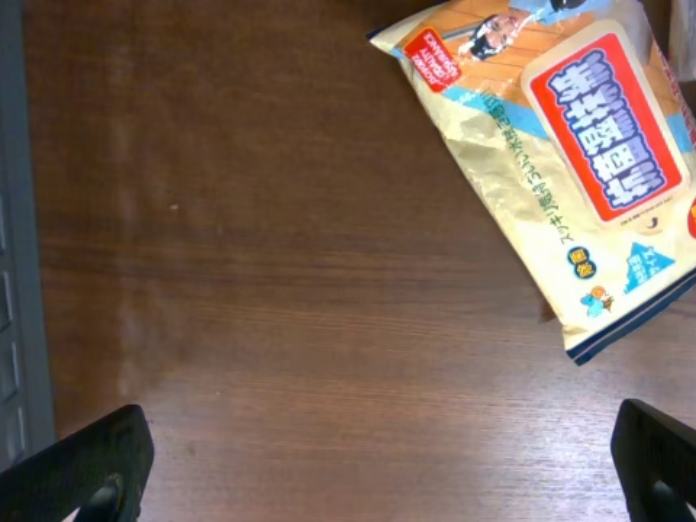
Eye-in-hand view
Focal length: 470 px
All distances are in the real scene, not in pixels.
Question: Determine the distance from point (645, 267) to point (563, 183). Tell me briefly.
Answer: Just about 7 centimeters.

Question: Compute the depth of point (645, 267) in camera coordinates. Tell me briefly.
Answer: Roughly 25 centimeters.

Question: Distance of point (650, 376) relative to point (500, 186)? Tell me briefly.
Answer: About 17 centimeters.

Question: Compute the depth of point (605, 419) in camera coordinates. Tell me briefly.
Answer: Point (605, 419) sits about 30 centimeters away.

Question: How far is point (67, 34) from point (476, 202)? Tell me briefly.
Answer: Close to 24 centimeters.

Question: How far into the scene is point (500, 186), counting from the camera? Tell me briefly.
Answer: About 25 centimeters.

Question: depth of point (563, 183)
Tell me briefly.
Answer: Around 24 centimeters.

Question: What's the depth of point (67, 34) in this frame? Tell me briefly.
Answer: 26 centimeters from the camera.

